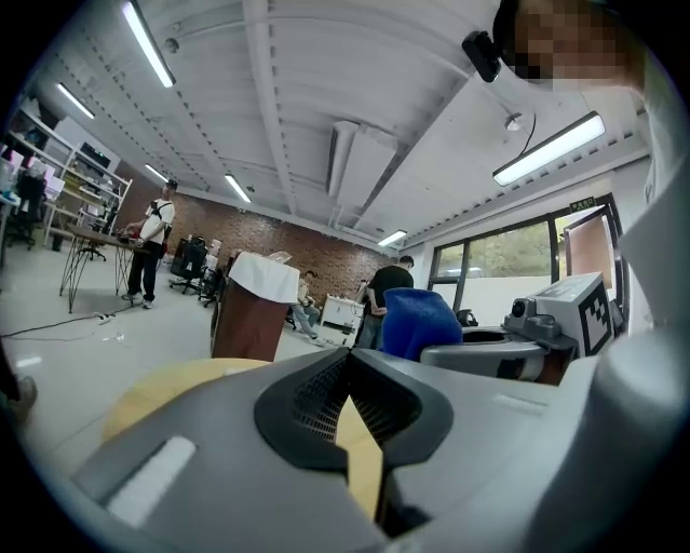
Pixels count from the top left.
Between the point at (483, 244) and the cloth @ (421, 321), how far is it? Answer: 3.35 metres
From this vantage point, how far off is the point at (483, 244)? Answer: 2.38 metres
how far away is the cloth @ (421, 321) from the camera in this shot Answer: 0.13 metres
